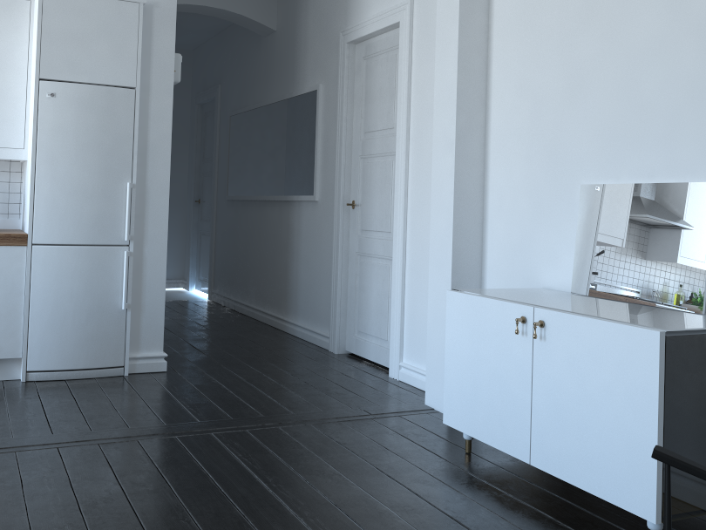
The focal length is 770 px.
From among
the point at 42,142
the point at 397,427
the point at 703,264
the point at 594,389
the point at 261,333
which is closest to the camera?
the point at 594,389

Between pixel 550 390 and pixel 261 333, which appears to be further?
pixel 261 333

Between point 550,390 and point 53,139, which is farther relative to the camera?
point 53,139

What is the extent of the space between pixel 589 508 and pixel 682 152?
1.42m

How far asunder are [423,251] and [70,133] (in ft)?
7.48

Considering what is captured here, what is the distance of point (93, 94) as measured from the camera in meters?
4.57

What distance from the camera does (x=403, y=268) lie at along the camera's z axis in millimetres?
5002

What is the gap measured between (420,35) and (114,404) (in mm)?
2875

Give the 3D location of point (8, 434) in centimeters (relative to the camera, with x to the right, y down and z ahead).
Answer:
(-159, 78, 356)

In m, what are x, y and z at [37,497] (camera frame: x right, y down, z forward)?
(-1.15, 0.84, 2.85)

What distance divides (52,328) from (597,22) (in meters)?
3.47

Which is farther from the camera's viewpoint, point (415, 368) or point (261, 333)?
point (261, 333)

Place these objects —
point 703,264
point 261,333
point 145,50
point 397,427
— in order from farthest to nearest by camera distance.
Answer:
point 261,333 → point 145,50 → point 397,427 → point 703,264

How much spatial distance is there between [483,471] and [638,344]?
1.05 meters

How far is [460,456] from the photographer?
11.7 feet

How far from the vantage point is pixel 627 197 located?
11.0ft

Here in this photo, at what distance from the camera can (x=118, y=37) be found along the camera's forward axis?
463 centimetres

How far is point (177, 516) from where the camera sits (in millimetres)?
2748

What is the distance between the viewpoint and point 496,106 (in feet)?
13.6

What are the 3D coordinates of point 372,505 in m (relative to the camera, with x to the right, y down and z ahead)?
(0.07, 0.88, 2.94)

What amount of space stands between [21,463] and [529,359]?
2.10 meters

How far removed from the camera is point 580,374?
112 inches

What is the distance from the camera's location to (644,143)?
3271mm
